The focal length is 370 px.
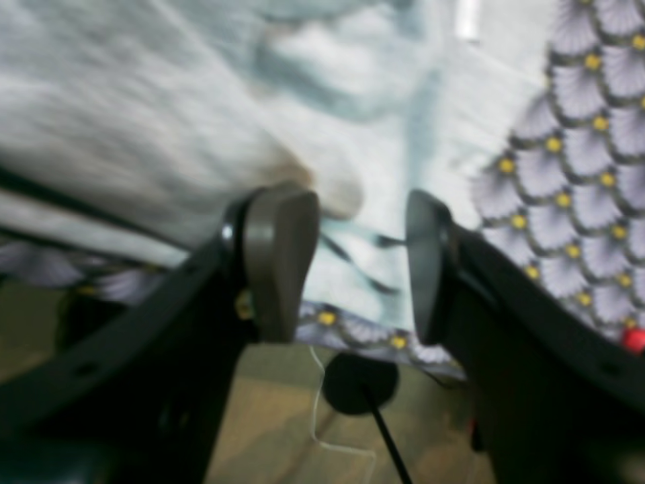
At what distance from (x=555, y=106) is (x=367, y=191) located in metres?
0.10

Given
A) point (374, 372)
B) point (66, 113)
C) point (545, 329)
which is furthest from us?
point (374, 372)

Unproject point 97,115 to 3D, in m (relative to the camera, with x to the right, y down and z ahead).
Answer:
(-0.074, -0.042, 0.128)

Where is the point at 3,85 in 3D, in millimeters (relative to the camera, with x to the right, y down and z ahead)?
(-101, -50, 125)

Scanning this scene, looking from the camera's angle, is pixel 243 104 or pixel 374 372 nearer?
pixel 243 104

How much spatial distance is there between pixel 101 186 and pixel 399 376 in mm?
886

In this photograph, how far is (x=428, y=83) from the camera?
0.475 ft

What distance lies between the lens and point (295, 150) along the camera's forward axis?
14.5cm

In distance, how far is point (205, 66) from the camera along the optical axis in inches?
5.21

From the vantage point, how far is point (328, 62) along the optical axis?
0.14m

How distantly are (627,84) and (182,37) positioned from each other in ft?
0.65

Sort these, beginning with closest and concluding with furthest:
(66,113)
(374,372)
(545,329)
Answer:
(545,329) < (66,113) < (374,372)

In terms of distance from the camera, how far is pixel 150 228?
143 millimetres

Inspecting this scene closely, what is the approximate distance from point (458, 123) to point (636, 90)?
0.10 m

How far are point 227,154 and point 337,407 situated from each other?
885mm

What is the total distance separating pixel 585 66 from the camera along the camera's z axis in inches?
6.30

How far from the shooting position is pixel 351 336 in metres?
0.17

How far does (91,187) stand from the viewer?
134 millimetres

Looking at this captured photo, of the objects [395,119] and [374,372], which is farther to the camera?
[374,372]

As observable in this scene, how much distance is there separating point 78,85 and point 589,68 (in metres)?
0.21

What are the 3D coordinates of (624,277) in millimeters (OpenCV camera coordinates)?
(170, 20, 193)

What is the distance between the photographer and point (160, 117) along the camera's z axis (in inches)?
5.19
